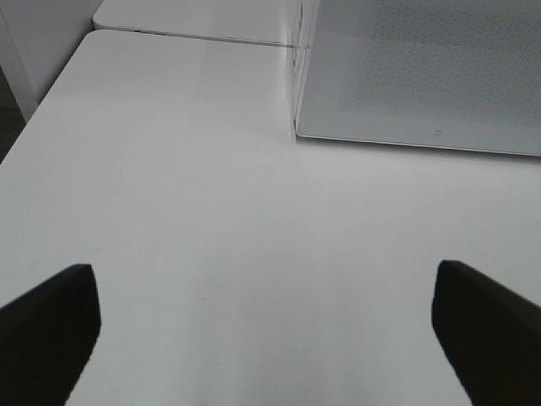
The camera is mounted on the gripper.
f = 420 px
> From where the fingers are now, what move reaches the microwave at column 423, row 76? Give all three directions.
16.4 cm to the right, 2.3 cm up and 34.2 cm forward to get there.
